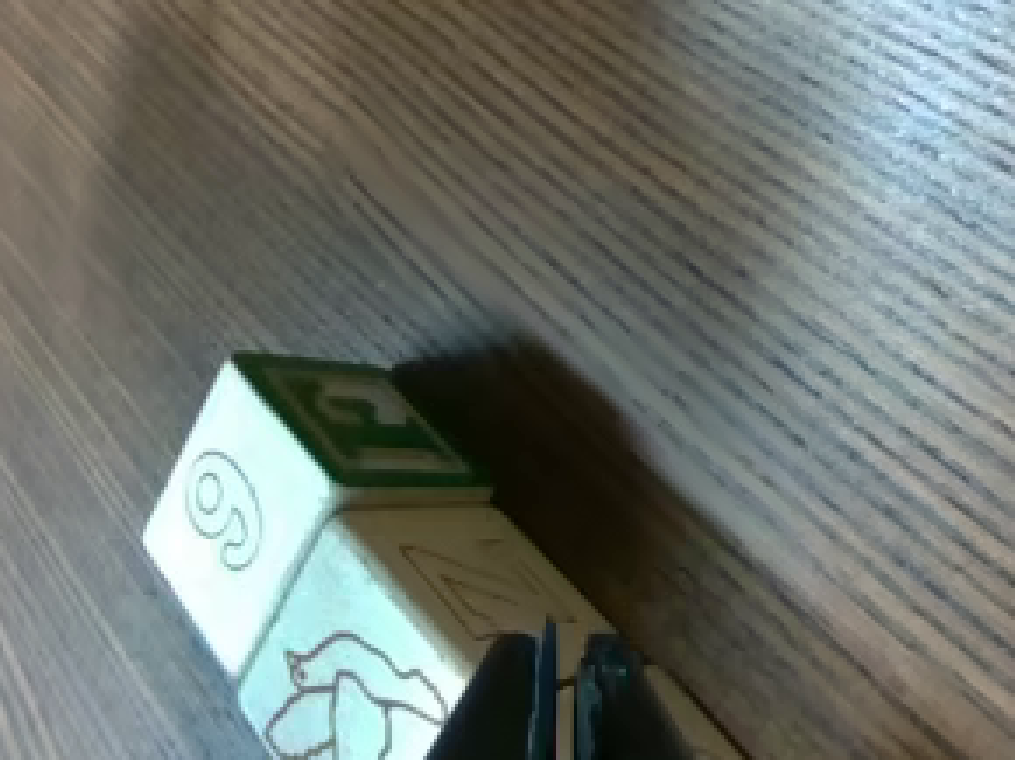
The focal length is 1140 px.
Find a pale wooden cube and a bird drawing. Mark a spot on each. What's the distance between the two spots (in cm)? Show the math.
Pale wooden cube: at (313, 446), depth ≈ 13.6 cm
Bird drawing: at (351, 688), depth ≈ 12.5 cm
Offset in the image plane ≈ 2.6 cm
Depth offset = 13.6 - 12.5 = 1.1 cm
Straight-line distance = √(offset in the image plane² + depth offset²) = √(2.6² + 1.1²) = 2.8 cm
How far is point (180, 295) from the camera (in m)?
0.20
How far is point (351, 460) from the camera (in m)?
0.14
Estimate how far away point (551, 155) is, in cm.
15.6
